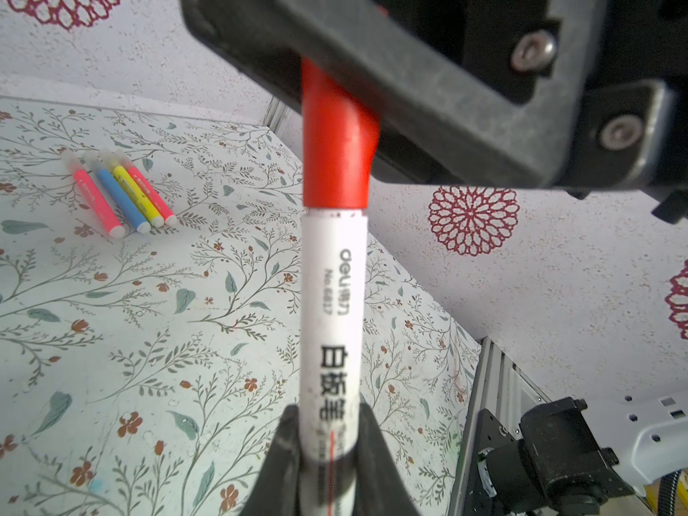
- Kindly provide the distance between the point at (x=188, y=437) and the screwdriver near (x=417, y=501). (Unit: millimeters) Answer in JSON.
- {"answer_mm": null}
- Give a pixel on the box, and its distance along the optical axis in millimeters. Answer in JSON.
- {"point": null, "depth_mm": null}
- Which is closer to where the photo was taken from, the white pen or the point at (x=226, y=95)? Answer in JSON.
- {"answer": "white pen"}
